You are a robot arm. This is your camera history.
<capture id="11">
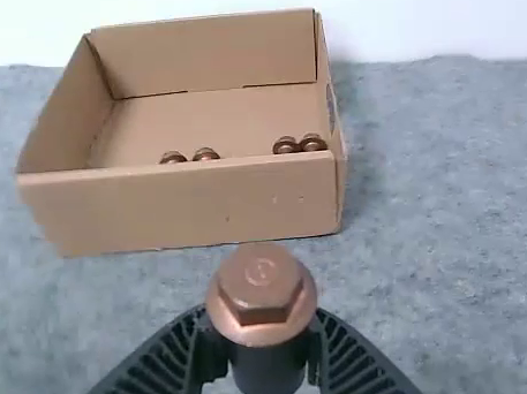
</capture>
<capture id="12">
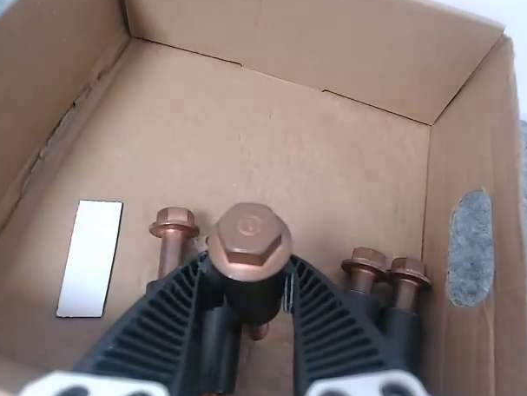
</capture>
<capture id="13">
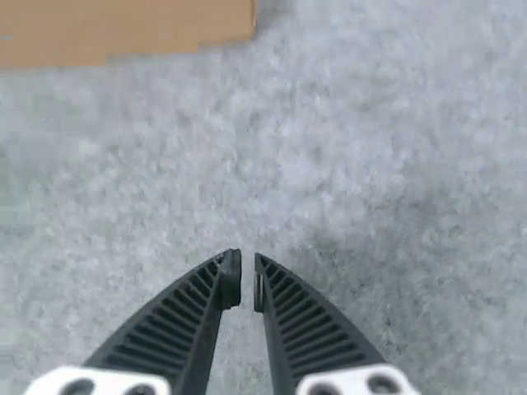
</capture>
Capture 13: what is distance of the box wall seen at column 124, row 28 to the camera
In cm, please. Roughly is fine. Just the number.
24
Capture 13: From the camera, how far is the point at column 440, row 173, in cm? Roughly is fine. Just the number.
23
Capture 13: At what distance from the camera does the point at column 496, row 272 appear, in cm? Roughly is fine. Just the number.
21
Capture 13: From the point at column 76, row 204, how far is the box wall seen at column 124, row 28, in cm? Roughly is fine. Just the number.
12
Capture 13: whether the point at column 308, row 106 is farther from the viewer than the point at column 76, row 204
Yes.
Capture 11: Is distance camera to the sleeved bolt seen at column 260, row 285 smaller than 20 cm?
Yes.
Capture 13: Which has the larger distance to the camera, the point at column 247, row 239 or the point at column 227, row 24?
point at column 227, row 24
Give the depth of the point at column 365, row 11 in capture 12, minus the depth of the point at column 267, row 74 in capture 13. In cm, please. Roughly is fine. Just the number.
-7
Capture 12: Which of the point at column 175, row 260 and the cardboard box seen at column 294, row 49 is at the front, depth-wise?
point at column 175, row 260
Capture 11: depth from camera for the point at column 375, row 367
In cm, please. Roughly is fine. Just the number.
10
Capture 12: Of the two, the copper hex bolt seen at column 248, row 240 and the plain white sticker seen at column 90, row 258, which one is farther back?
plain white sticker
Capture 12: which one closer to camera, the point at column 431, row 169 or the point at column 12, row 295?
point at column 12, row 295
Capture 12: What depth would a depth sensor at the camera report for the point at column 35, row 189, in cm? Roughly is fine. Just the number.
18
